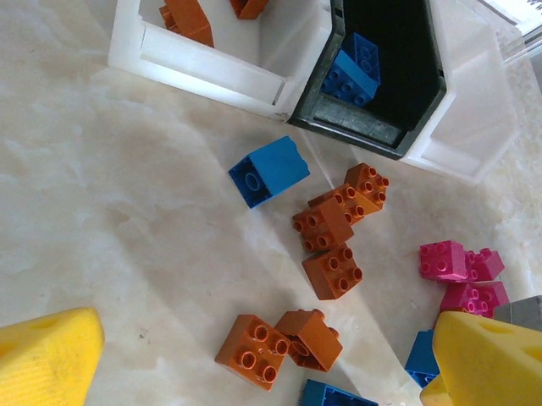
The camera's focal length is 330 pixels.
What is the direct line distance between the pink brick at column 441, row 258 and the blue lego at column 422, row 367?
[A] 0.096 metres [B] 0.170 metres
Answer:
A
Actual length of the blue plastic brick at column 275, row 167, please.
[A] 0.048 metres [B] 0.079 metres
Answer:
A
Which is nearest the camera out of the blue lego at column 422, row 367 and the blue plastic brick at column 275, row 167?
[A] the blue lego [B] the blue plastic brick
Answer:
B
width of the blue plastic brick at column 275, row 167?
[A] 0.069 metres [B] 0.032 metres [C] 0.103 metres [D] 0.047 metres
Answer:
B
